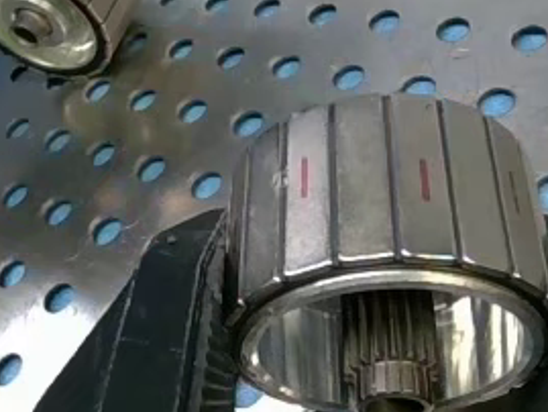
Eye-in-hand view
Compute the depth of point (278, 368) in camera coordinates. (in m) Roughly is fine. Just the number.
0.10
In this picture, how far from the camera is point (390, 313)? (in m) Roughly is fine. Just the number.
0.10
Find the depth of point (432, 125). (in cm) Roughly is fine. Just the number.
8
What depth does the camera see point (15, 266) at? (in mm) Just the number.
183
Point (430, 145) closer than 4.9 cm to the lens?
no
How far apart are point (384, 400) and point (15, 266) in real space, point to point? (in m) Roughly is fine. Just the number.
0.11
